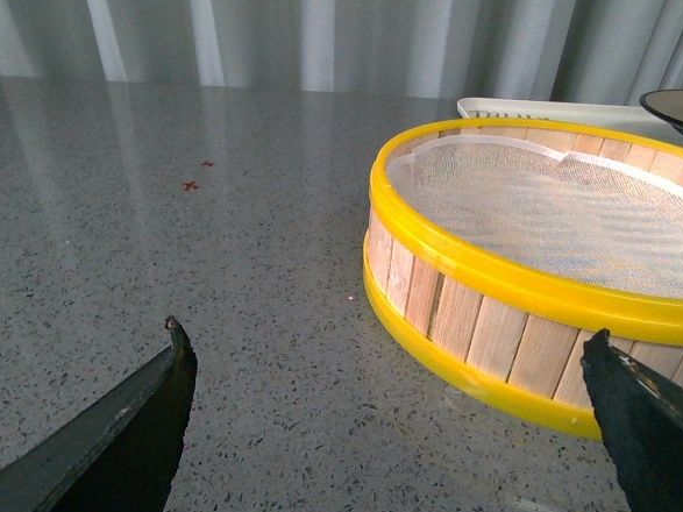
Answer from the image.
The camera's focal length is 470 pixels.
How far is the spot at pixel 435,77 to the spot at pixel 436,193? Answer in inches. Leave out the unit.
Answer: 17
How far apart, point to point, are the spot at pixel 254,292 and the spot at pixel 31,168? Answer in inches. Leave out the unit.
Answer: 11
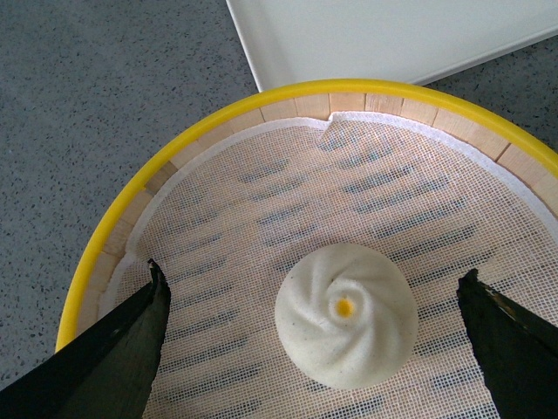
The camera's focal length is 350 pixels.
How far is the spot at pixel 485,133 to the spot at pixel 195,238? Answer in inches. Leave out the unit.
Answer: 6
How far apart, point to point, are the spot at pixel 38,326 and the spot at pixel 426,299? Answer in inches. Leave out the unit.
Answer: 9
